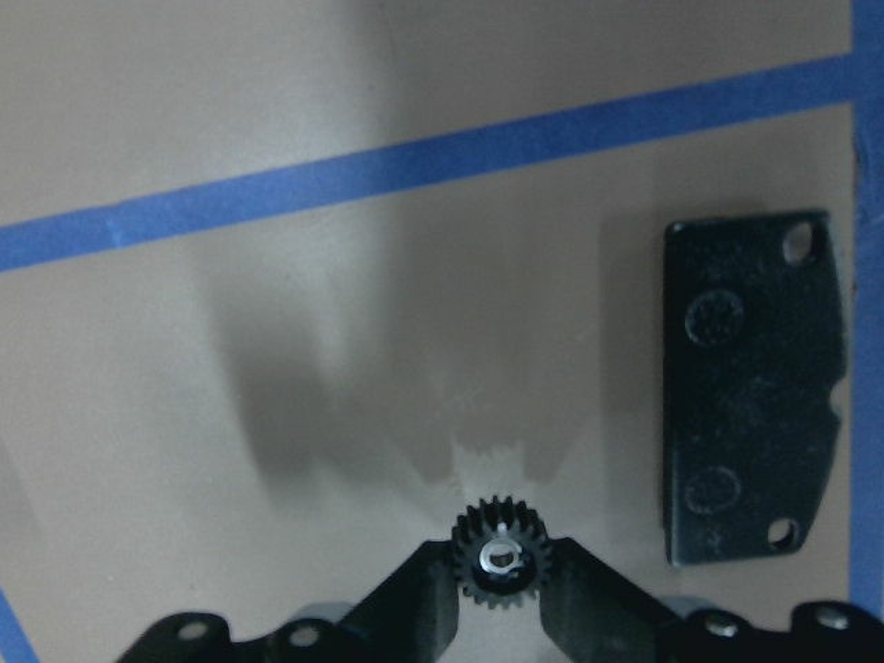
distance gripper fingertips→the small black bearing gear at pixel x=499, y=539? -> around 25mm
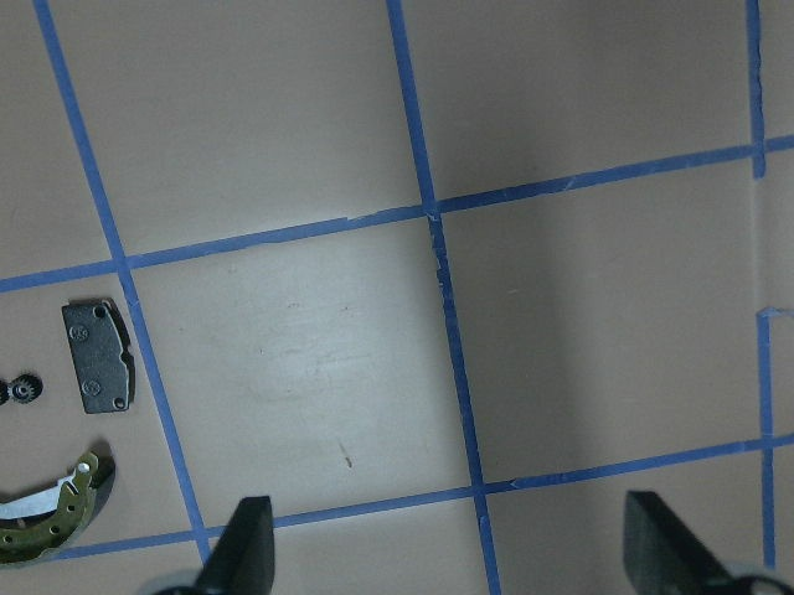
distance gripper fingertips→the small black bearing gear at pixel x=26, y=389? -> around 429mm
